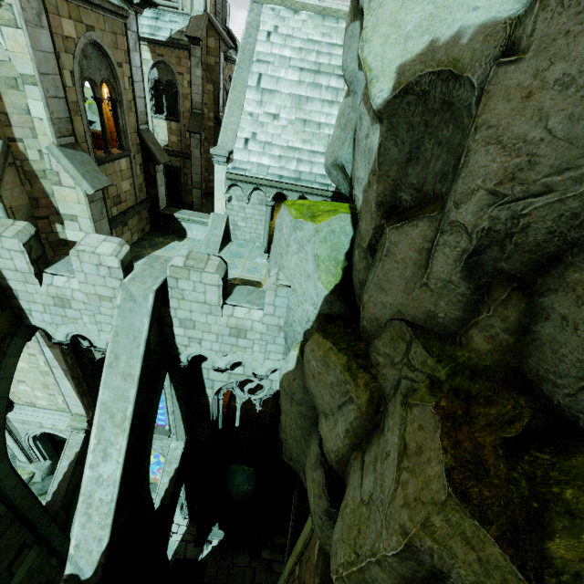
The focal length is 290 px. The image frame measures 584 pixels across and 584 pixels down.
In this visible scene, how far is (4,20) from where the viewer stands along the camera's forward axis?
6.25 meters

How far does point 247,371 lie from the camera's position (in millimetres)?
10133

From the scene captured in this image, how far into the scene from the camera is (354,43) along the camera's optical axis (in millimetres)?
6496

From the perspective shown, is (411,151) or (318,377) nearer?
(411,151)

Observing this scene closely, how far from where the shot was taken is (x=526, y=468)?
3174 mm

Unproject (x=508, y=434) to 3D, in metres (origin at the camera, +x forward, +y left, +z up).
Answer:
(3.24, -2.40, -1.58)

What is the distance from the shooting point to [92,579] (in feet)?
22.3

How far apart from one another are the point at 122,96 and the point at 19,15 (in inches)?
144

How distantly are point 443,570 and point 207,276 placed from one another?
6.26m

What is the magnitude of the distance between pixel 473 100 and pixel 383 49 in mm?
1462

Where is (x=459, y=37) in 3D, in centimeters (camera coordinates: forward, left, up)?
(316, -181, 275)

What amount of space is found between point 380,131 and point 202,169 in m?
19.4

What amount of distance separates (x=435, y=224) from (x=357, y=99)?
4685mm

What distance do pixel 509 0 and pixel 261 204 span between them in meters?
10.3

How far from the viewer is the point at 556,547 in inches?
102

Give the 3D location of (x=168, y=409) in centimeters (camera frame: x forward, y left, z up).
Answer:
(1228, 520, -493)

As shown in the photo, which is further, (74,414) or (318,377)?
(74,414)

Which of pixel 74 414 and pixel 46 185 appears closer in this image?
pixel 46 185

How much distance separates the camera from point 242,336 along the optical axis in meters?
8.00

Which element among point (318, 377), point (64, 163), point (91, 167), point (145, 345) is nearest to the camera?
point (318, 377)

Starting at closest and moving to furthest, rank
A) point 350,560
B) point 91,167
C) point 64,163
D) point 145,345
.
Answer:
point 350,560, point 145,345, point 64,163, point 91,167

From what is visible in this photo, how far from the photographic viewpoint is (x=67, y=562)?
6.82 metres

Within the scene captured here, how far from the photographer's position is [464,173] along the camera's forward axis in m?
3.27
